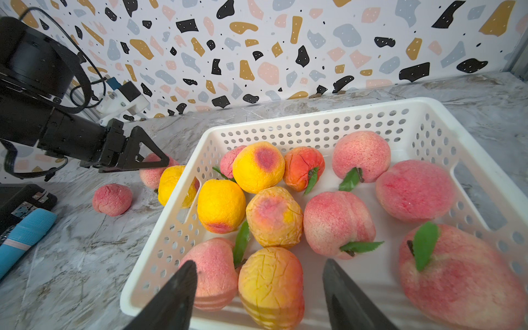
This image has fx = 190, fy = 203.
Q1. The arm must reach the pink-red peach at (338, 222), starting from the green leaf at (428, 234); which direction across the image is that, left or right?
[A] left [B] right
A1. A

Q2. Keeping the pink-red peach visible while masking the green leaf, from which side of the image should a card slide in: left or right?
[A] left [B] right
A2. B

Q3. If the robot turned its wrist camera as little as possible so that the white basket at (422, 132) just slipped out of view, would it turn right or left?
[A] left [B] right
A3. A

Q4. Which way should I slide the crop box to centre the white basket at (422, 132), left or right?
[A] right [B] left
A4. A

